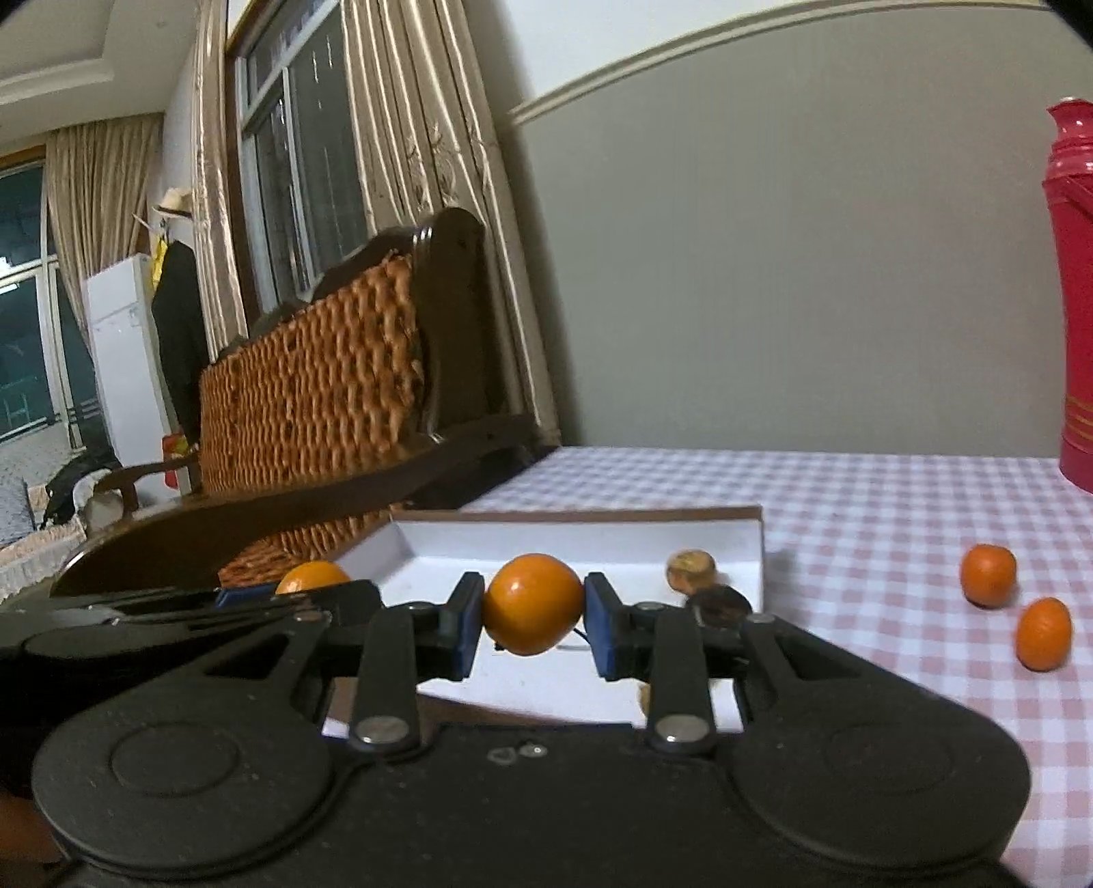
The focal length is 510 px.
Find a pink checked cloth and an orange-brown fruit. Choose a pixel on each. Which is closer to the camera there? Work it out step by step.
Pink checked cloth: at (871, 537), depth ≈ 32.7 cm
Orange-brown fruit: at (533, 602), depth ≈ 12.9 cm
Comparison: 12.9 < 32.7
Closer to the camera: orange-brown fruit
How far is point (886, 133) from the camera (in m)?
0.37
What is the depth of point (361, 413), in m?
0.79
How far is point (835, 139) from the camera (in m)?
0.42
